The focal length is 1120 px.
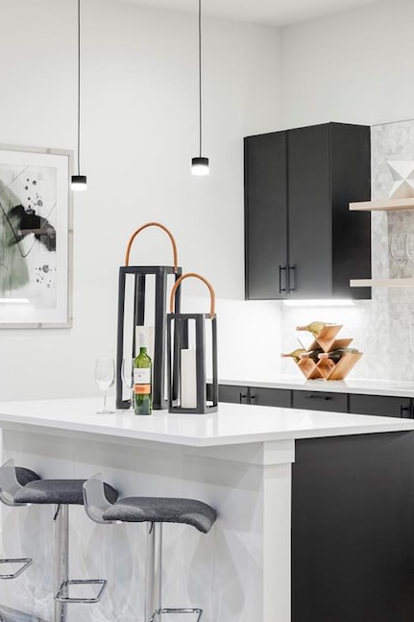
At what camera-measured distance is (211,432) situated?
3661 millimetres

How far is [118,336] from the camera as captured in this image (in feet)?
15.0

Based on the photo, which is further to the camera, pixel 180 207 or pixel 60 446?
pixel 180 207

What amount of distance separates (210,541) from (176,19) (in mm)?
3892

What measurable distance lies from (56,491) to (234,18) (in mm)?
3927

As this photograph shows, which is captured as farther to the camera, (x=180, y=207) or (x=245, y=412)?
(x=180, y=207)

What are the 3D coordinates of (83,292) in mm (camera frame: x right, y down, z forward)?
(-713, -105, 6432)

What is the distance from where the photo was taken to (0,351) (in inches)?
241

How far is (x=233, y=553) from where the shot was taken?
384 centimetres

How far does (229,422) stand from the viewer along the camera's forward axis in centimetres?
401

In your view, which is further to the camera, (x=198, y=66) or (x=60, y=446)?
(x=198, y=66)

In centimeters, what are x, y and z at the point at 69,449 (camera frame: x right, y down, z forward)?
(-57, 57, 465)

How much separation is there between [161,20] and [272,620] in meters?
4.16

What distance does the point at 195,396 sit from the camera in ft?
14.1

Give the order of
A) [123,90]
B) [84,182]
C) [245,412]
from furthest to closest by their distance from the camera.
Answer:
[123,90], [84,182], [245,412]

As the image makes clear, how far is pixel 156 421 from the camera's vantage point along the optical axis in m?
4.08

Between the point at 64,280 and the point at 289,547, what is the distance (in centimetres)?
294

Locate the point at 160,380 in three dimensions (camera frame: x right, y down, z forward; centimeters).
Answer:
(-18, 27, 445)

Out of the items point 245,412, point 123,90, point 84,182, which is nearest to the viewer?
point 245,412

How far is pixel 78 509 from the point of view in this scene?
4625 millimetres

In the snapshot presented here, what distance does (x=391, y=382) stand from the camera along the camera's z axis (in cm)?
624

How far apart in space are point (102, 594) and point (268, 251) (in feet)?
9.79

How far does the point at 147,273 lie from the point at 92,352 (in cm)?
203
